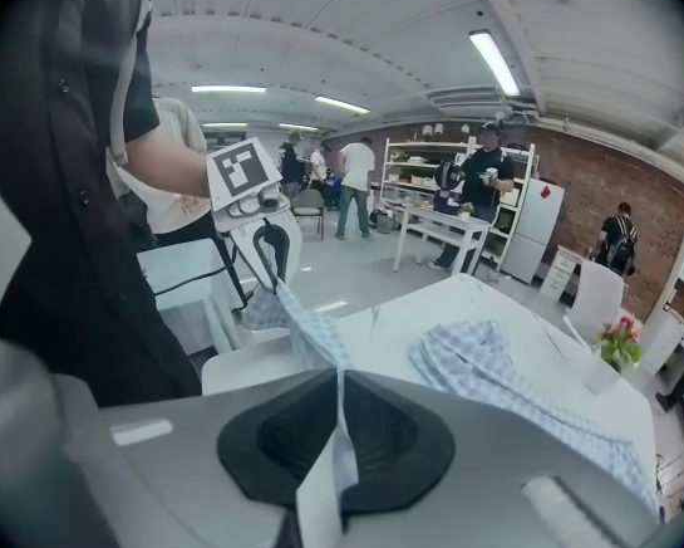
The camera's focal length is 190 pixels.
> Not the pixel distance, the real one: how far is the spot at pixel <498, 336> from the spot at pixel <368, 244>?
2.765 m
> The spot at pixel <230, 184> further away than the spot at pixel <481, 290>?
No
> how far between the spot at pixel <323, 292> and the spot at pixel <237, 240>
1.524 m
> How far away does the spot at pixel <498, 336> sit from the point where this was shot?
0.263 m
